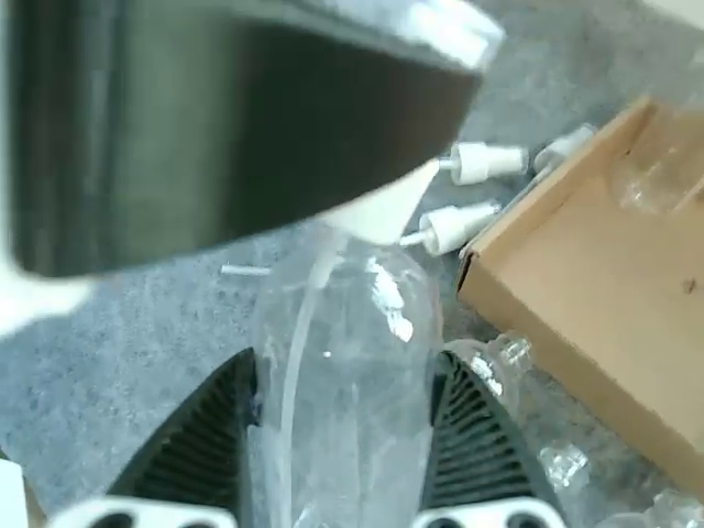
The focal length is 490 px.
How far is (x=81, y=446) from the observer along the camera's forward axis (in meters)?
0.221

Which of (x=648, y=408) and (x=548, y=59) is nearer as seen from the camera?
(x=648, y=408)

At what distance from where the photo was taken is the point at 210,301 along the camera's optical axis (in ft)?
0.849

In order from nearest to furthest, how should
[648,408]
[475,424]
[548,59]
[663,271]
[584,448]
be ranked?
[475,424]
[648,408]
[584,448]
[663,271]
[548,59]

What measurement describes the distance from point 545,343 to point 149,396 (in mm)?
182

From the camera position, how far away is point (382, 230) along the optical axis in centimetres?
11.5

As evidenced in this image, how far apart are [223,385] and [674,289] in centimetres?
24.5

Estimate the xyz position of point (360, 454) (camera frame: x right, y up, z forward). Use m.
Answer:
(-0.001, -0.050, 0.130)

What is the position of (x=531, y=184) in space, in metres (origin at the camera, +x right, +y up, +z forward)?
(0.096, 0.046, 0.286)

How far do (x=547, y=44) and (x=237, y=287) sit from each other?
0.287 m

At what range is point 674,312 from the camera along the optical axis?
0.825ft

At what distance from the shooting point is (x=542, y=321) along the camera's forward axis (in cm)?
20.8

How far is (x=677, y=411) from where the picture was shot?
226mm

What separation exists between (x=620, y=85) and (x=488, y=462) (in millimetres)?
339

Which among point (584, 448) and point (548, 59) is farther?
point (548, 59)

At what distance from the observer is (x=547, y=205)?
266mm

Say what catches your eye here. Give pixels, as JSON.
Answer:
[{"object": "clear bottle", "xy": [351, 319]}]

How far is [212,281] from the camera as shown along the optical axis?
10.44 inches
